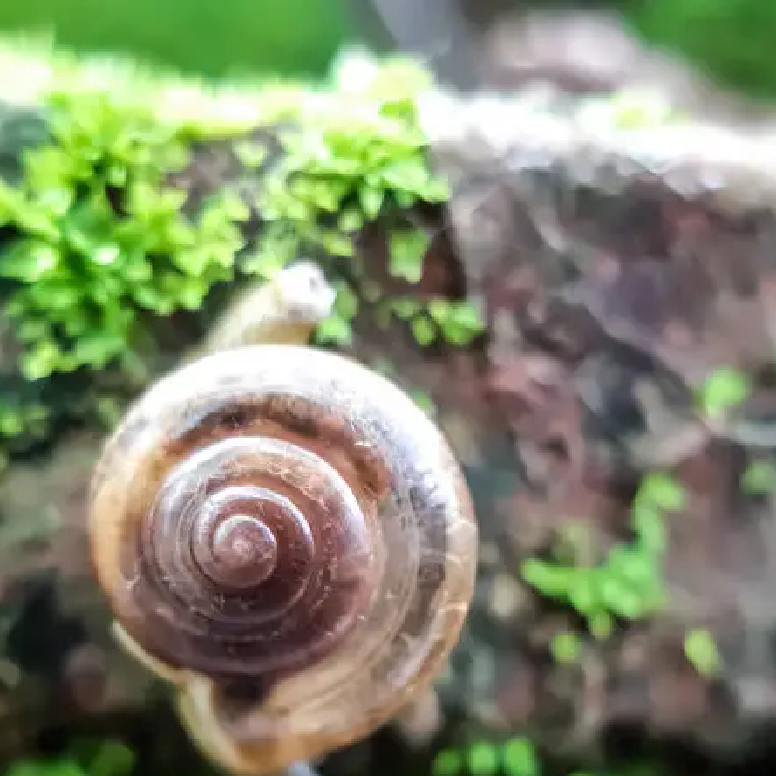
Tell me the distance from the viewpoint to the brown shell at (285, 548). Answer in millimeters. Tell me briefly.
Depth: 51 mm.
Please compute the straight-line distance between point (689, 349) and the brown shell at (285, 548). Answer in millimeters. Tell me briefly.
About 19 mm.
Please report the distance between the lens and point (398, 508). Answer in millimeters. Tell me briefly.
Looks like 53 mm.
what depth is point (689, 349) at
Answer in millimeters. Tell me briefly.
It's 61 mm away.
